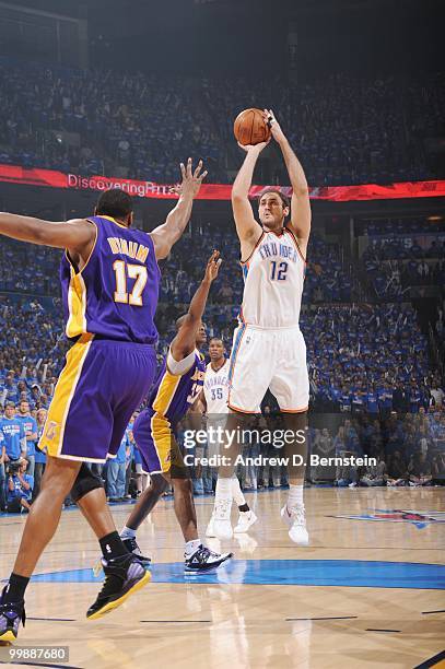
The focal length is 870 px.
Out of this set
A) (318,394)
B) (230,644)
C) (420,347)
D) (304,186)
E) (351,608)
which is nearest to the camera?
(230,644)

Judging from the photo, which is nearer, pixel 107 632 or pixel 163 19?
pixel 107 632

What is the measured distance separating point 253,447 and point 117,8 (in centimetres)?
2293

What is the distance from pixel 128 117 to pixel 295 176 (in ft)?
82.3

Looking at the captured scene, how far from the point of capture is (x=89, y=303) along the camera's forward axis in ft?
13.7

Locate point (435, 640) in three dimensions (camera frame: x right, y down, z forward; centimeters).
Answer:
(99, 142, 404)

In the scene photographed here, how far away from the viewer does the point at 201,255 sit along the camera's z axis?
28.8 meters

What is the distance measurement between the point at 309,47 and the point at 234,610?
31.9 m

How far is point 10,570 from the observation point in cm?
655

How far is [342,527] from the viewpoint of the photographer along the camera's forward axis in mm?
9602

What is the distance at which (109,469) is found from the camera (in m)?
13.9

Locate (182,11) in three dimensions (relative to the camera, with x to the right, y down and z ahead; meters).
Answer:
(-1.59, -12.72, 34.25)

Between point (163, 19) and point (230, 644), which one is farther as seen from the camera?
point (163, 19)

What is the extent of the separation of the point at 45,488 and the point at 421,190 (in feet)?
87.6

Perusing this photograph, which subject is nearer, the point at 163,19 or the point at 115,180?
the point at 115,180

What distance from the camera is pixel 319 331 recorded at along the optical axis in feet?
83.2

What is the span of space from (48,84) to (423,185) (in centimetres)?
1297

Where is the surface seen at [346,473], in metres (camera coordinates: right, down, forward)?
(2.55, 2.88, 17.97)

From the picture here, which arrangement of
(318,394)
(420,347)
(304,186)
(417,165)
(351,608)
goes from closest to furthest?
(351,608)
(304,186)
(318,394)
(420,347)
(417,165)

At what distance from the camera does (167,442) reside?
663cm

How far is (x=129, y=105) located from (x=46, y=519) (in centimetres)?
2859

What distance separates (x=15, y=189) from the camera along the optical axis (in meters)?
26.8

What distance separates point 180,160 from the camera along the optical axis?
98.2 feet
